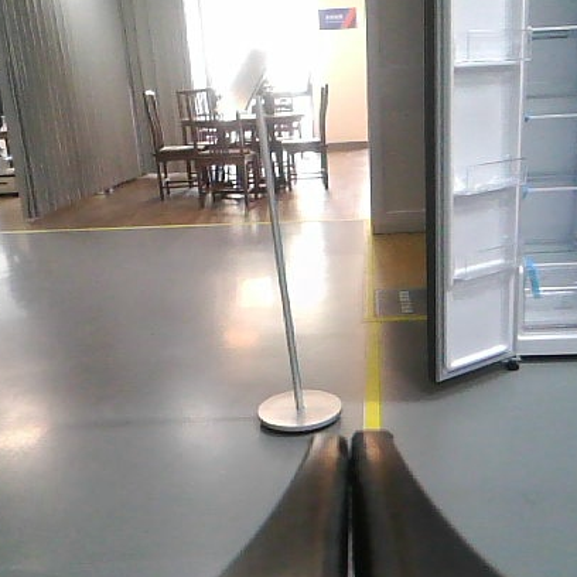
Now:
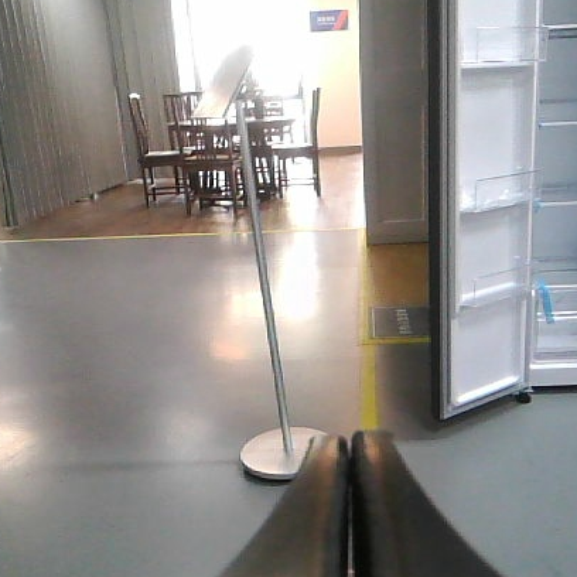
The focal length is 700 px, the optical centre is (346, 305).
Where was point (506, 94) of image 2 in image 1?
[495, 89]
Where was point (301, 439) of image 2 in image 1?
[312, 400]
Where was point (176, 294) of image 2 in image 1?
[192, 279]
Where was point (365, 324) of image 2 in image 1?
[370, 304]
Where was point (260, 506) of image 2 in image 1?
[277, 454]
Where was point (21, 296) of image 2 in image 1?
[48, 281]
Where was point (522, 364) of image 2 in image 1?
[511, 334]
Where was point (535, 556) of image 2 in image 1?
[514, 490]
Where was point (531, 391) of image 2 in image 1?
[518, 359]
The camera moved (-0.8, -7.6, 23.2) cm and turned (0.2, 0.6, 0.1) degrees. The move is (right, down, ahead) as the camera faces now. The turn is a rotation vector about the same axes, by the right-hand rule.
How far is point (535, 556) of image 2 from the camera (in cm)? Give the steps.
Same point in image 1: (514, 490)
Lens distortion: small
Without the rotation = (514, 490) rotated by (-0.2, -0.6, -0.1) degrees = (507, 492)
Disparity in y = 492 - 556 = -64 px
Pixels from centre = 492 - 305 = 187 px
Depth = (focal length * move down - pixels from centre * move ahead) / disparity = (700 * (-7.6) - 187 * 23.2) / (-64) = (-5320 - 4338.4) / (-64) = -9658.4 / (-64) = 150.9 cm
